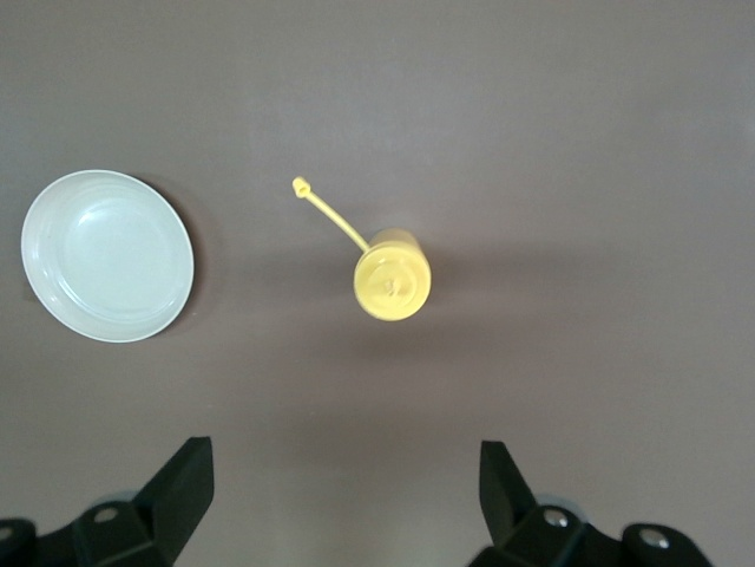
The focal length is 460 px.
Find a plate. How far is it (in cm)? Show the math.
Pixel: (106, 247)
Edges: (43, 191), (171, 320)
Apparent size = √((171 - 43)² + (320 - 191)²) = 182 px
Actual size ≈ 19.9 cm
Distance = focal length · actual size / apparent size = 460 · 19.9 / 182 = 50.3 cm
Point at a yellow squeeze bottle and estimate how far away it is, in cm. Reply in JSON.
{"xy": [392, 272], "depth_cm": 36.4}
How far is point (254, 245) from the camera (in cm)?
53.1
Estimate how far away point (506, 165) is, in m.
0.50
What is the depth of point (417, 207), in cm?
51.7
